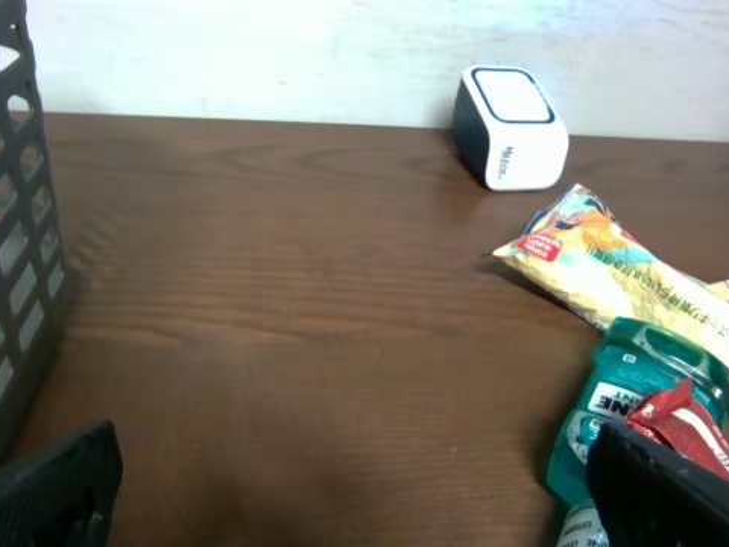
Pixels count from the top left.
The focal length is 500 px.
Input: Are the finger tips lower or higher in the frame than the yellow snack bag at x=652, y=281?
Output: lower
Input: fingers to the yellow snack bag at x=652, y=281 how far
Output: 30.0 cm
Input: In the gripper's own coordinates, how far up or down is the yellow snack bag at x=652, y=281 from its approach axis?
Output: down by 7.3 cm
